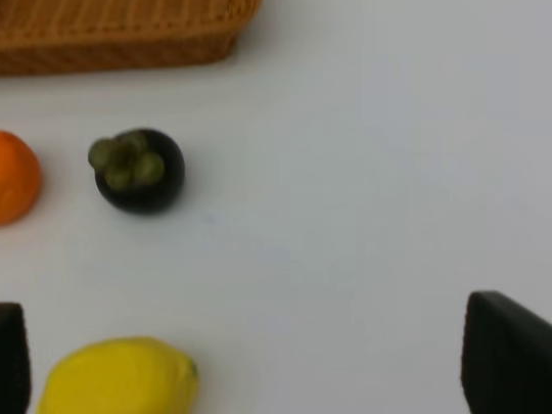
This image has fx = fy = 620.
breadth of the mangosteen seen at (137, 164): 6.0 cm
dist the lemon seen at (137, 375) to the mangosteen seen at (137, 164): 13.9 cm
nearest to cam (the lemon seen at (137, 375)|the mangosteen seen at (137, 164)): the lemon
